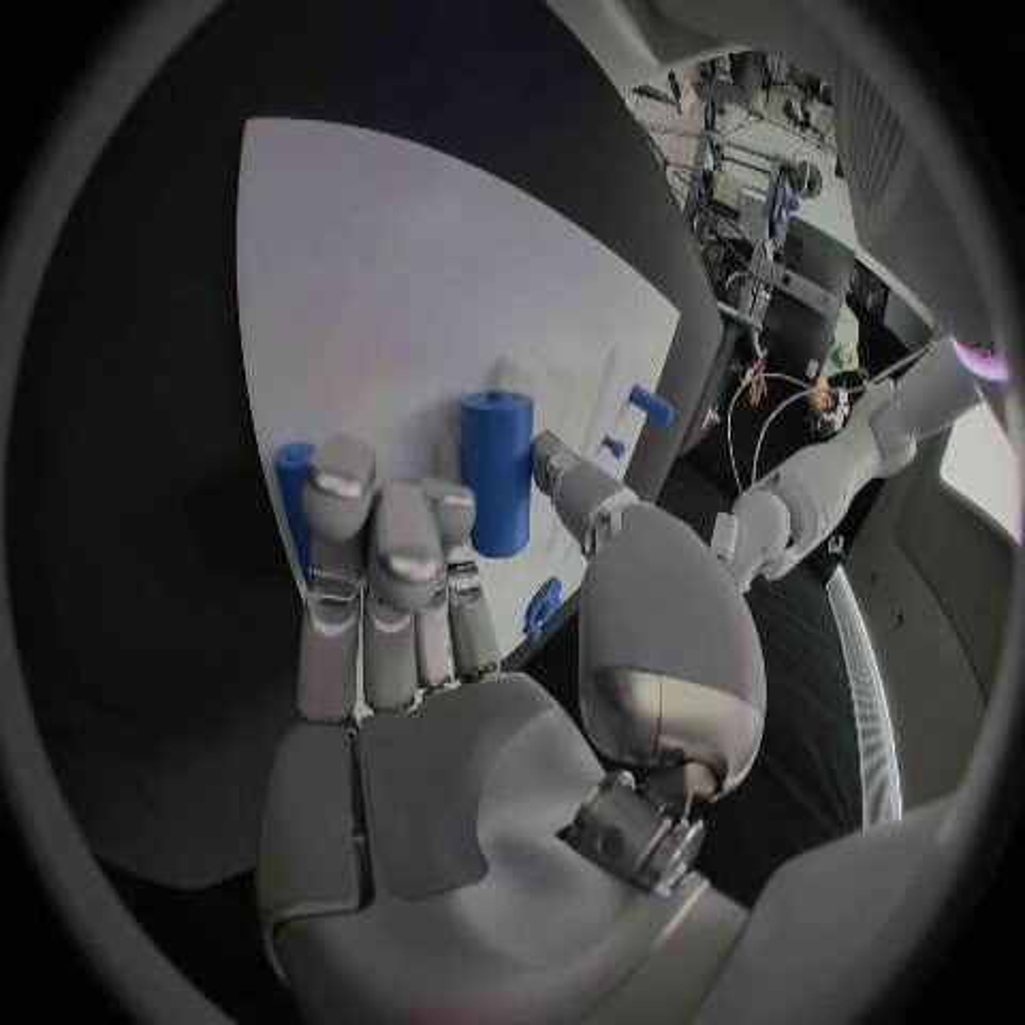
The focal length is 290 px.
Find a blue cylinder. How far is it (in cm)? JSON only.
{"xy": [496, 428], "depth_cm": 12.1}
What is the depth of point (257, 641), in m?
0.105
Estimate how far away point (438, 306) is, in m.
0.100
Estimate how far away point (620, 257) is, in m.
0.160
